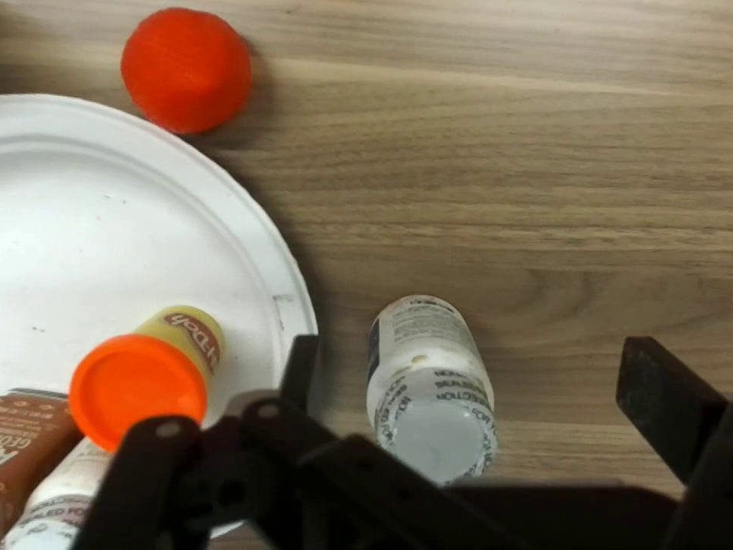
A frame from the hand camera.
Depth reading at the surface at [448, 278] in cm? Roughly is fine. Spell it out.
twenty-five centimetres
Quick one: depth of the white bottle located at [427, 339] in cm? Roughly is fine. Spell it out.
twenty centimetres
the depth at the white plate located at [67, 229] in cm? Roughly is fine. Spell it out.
twenty-five centimetres
